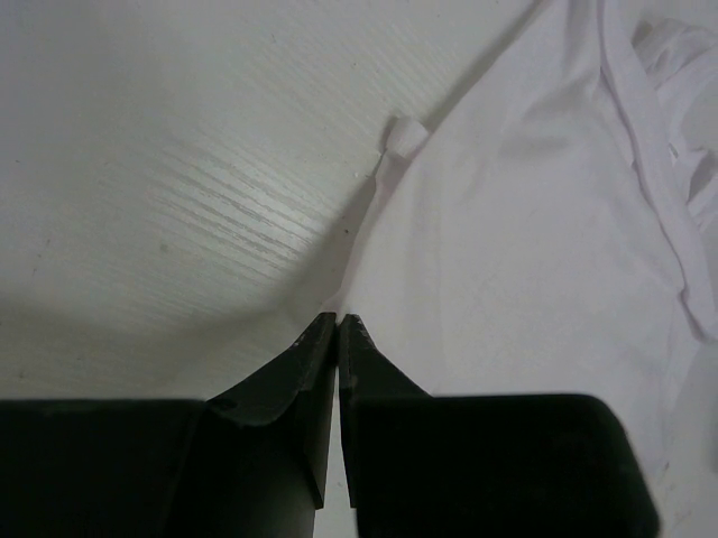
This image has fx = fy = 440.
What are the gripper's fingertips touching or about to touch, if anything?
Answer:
The edge of the white cloth.
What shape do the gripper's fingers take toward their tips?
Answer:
They narrow to slim, pointed tips.
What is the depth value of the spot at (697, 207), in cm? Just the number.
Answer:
33.0
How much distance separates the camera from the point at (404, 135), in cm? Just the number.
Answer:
18.1
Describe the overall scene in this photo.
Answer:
A dark two-fingered gripper reaches in from the bottom edge toward a piece of white fabric. The fabric lies on a pale surface with faint lines like wood grain. The lighting is dim, and soft shadows fall across the surface.
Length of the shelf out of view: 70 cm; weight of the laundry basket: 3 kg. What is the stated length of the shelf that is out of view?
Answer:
70 cm
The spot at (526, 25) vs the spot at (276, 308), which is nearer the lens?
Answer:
spot at (276, 308)
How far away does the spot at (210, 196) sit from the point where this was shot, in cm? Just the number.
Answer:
14.1
